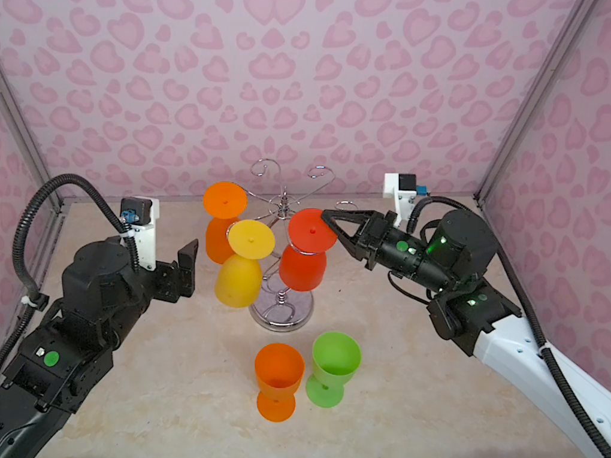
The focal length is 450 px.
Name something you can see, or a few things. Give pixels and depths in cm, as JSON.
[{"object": "green plastic wine glass", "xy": [336, 355], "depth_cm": 82.4}]
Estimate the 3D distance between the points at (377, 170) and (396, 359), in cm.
51.4
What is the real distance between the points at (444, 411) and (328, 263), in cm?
39.3
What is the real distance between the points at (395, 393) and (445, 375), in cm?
11.6
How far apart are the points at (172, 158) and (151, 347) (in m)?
0.483
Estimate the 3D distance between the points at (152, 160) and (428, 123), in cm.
69.8
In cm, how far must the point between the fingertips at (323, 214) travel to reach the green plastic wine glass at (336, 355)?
29.1
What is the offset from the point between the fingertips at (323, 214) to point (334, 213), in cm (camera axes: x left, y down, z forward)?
-1.5, -0.1, -0.9
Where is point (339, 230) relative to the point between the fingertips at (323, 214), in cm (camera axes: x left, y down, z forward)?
-1.9, 2.5, -2.4
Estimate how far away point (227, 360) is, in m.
0.936
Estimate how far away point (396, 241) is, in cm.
62.3
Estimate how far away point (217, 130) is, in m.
1.105
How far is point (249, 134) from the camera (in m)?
1.113
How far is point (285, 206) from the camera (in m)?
0.767
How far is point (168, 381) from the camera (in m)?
0.908
